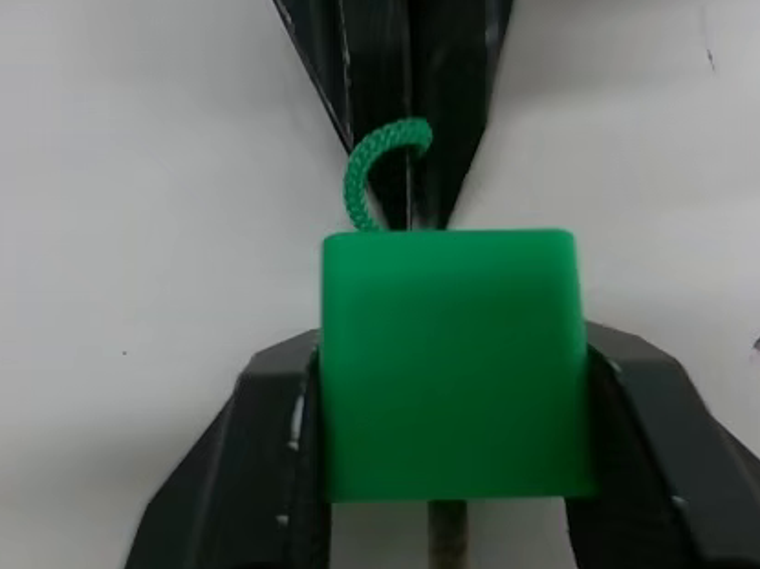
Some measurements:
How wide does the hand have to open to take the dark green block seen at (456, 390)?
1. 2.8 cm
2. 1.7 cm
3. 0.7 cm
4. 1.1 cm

1. 2.8 cm

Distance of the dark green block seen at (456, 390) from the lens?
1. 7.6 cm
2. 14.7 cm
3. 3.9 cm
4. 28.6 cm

1. 7.6 cm

